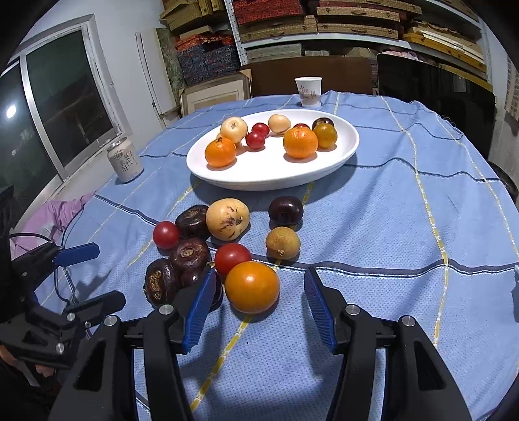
Q1. If paint floods the photo upward from the bottom, does the orange tomato @ (251, 282) stay clear of it longer than the paper cup @ (308, 86)? Answer in JSON.
A1. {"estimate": "no"}

Q2. If a loop walks image rows from top to bottom, which of the orange tomato @ (251, 282) or the paper cup @ (308, 86) does it hit last? Answer in JSON.
A2. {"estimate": "the orange tomato"}

Q3. With fake shallow focus locked on the nearest part of the scene, which of the orange tomato @ (251, 282) or the paper cup @ (308, 86) would look softer? Answer in JSON.
A3. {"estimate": "the paper cup"}

Q4. Someone says the paper cup @ (308, 86) is nearer to the camera than the orange tomato @ (251, 282). Are they right? Answer in JSON.
A4. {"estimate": "no"}

